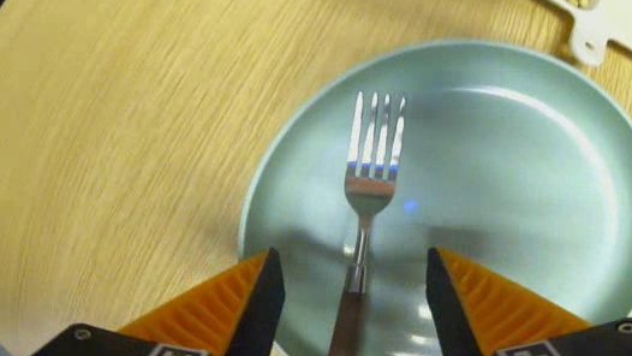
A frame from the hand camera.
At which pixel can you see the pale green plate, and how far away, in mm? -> (538, 153), 181 millimetres
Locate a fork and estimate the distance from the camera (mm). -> (364, 213), 189 millimetres
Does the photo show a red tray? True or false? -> false
